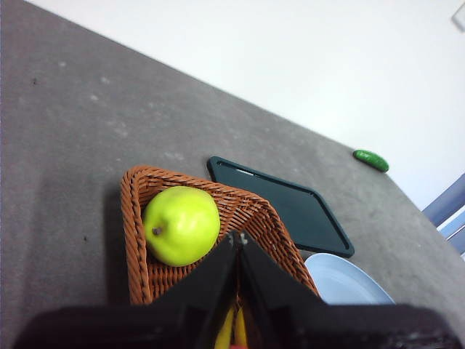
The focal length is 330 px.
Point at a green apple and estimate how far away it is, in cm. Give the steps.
Location: (182, 226)
Edges: (182, 186), (182, 266)
Apparent size = 266 - 186 = 80 px
True size ≈ 7.2 cm
Distance = focal length * true size / apparent size = 330 * 7.2 / 80 = 29.7 cm
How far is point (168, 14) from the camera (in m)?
0.679
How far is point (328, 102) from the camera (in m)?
0.952
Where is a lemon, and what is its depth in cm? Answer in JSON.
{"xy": [227, 332], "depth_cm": 10.3}
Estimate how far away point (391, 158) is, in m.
1.191
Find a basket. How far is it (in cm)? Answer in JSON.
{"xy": [139, 241], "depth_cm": 25.4}
